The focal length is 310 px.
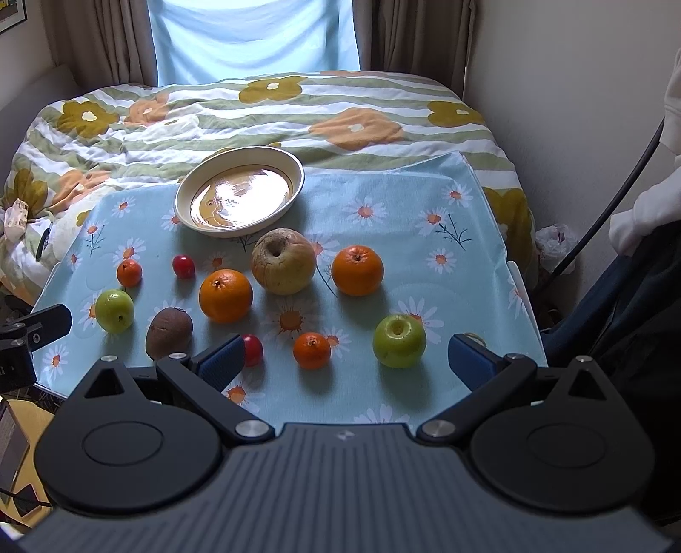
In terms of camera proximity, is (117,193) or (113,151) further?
(113,151)

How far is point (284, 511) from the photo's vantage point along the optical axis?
0.04 m

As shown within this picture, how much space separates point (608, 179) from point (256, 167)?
0.82 metres

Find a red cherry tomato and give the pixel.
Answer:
(252, 350)

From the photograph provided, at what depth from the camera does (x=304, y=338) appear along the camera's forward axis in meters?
0.30

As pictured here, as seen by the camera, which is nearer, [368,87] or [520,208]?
[520,208]

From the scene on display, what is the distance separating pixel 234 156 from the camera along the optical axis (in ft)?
1.62

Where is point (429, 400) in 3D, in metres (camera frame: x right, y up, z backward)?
(0.085, -0.137, -0.285)

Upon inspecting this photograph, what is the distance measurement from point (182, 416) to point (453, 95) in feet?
4.71

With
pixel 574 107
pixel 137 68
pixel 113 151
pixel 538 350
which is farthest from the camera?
pixel 137 68

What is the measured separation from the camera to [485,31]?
99.7 centimetres

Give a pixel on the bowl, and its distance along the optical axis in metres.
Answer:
(238, 155), 0.496 metres

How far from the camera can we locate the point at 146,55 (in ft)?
3.90

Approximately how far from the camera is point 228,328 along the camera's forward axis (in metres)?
0.33

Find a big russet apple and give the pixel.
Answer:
(283, 260)

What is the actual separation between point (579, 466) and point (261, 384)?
0.987 ft

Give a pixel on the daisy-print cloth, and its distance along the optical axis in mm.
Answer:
(426,200), 462 mm

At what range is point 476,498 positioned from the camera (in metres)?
0.04

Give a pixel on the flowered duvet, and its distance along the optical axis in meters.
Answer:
[213, 115], 1.006 meters

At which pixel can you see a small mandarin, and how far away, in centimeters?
(312, 350), 29.2 centimeters

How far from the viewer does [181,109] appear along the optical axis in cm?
105.0

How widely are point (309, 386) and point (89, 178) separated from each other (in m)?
1.11

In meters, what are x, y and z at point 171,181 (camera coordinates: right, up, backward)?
(-0.500, 0.233, -0.804)
